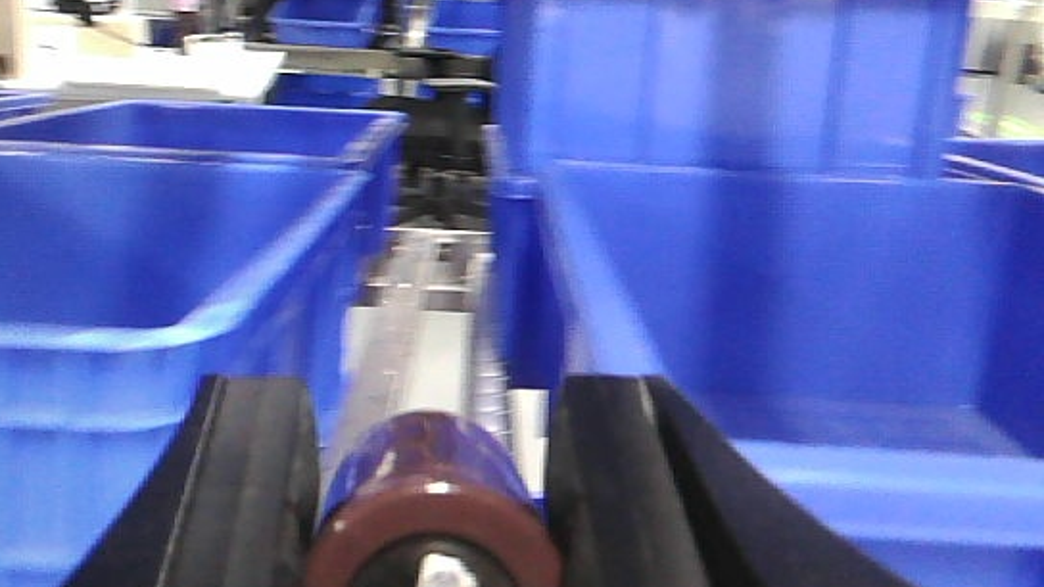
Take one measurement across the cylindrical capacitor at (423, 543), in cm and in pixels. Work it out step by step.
Real size: about 2.5 cm
Edge pixels: (315, 543), (551, 543)
Size in the image = 551 - 315 = 236 px
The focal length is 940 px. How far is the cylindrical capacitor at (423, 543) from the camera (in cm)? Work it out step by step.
Distance from the camera = focal length * real size / size in the image = 940 * 2.5 / 236 = 10.0 cm
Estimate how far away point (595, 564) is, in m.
0.083
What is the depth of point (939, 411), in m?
0.672
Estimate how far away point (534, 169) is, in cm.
72.3
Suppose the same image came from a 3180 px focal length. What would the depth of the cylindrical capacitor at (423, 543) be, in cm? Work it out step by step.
Distance from the camera = focal length * real size / size in the image = 3180 * 2.5 / 236 = 33.7 cm
